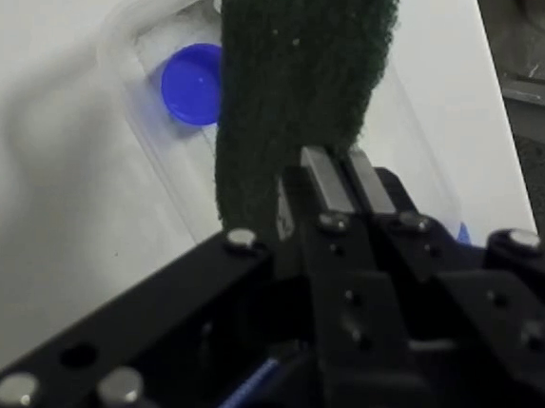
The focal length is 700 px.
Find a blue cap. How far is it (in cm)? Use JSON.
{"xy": [193, 67], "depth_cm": 32.4}
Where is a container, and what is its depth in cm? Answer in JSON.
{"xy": [167, 19], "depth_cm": 32.8}
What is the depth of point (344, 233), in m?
0.13
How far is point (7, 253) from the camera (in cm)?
33.3
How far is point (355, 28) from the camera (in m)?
0.15
